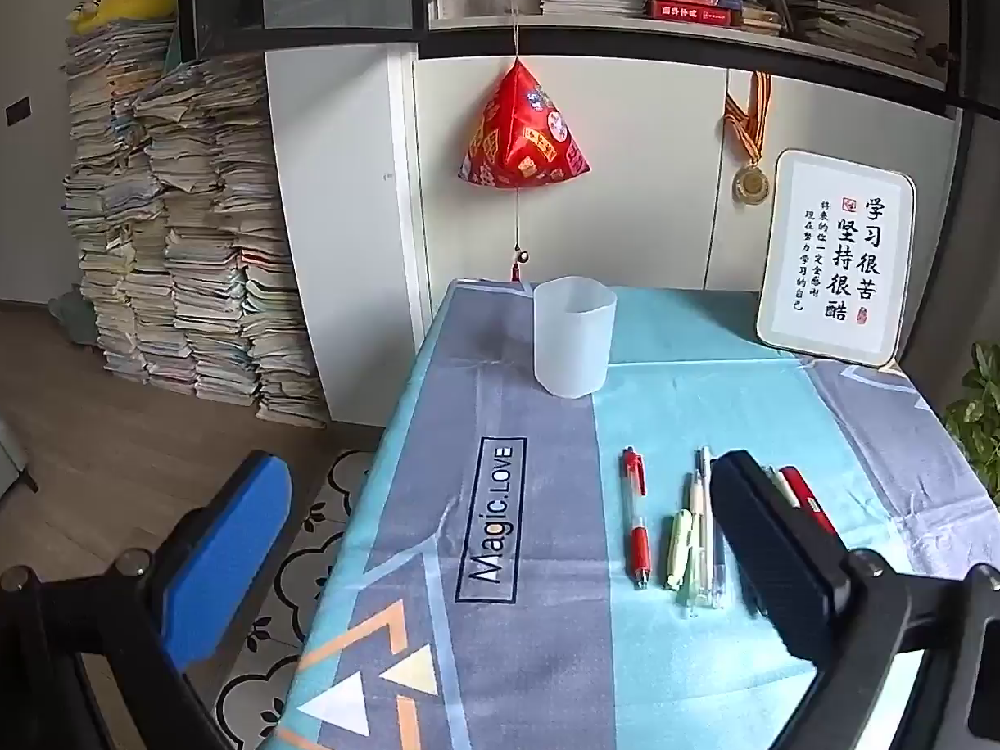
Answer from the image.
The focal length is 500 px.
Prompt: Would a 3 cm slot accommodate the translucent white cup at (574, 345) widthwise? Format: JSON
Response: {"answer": false}

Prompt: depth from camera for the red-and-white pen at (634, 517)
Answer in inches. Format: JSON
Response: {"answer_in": 14}

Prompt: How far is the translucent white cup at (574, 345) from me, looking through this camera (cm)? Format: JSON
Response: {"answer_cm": 44}

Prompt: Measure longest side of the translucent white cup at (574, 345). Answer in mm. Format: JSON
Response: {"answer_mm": 116}

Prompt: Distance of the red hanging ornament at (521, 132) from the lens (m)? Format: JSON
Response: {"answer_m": 0.66}

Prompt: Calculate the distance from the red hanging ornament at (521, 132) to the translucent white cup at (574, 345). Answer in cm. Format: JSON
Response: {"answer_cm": 35}

